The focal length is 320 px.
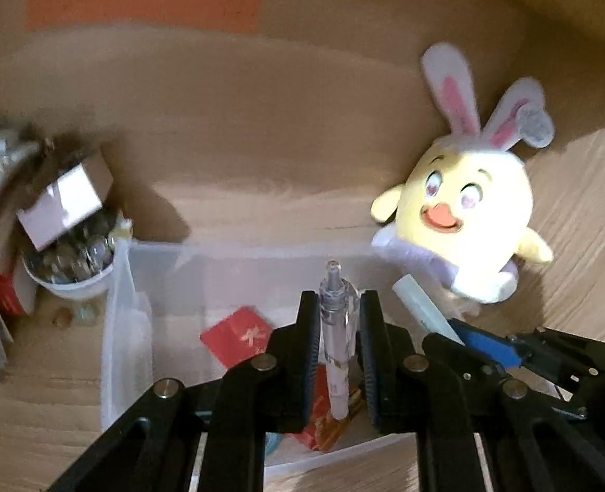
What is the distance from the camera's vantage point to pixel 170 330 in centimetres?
24.9

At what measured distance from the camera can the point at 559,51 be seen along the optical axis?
0.232 m

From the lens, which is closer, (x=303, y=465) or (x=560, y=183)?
(x=303, y=465)

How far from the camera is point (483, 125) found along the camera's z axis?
323 mm

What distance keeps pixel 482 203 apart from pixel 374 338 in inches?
9.56

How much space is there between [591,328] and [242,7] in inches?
18.48

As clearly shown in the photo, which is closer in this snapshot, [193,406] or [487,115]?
[193,406]

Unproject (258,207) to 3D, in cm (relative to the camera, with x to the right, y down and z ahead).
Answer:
(-4.8, -4.2, 34.5)

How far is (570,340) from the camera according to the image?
0.500ft

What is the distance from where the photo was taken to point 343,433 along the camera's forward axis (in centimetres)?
21.6

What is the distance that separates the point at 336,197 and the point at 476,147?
17.0cm

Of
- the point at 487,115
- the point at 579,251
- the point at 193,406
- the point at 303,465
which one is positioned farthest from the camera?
the point at 487,115

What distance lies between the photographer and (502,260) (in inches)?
11.13

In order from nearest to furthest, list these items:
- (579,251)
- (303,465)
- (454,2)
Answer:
(303,465) → (454,2) → (579,251)

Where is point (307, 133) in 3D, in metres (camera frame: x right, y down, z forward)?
(0.003, -0.110, 0.302)

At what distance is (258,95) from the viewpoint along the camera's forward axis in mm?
258

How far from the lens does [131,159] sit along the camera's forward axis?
0.255m

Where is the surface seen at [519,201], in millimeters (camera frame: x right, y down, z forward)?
(215, -41, 264)

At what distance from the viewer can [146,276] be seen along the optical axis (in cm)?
23.0

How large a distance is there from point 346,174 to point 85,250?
0.914 ft

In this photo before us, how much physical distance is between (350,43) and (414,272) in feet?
0.731

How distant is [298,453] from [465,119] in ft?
1.155
